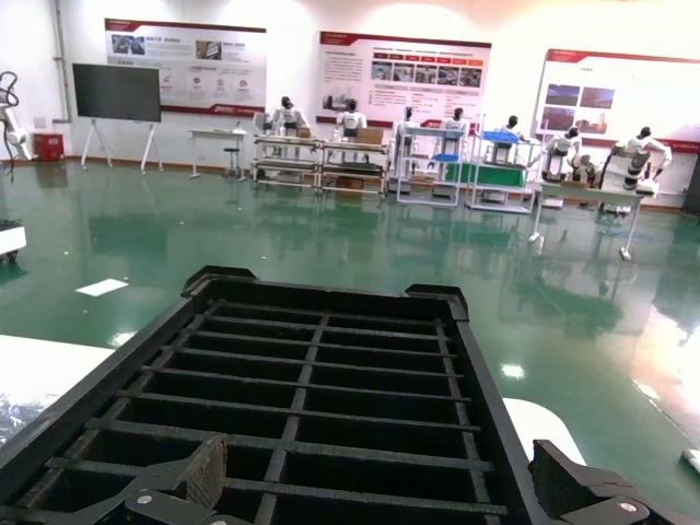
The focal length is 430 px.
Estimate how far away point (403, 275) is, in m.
3.46
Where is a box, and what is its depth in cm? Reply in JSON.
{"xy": [47, 142], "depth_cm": 707.6}
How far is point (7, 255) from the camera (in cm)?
295.4
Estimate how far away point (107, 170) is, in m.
7.26
